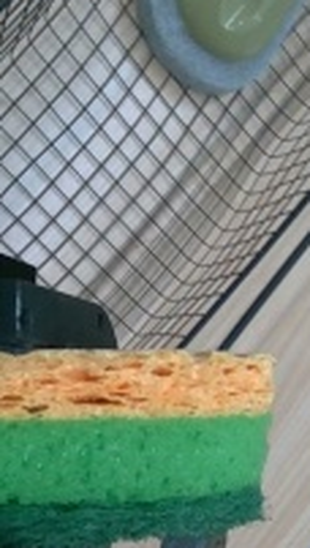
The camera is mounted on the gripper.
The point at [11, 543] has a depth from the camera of 3 inches.
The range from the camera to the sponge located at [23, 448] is 3 inches.
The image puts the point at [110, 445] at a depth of 3 inches.
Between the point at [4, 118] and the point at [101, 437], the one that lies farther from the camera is the point at [4, 118].
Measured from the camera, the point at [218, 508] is 3 inches away.
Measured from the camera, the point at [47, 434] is 3 inches away.
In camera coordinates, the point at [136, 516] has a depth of 3 inches.
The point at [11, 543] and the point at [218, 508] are 1 inch apart.
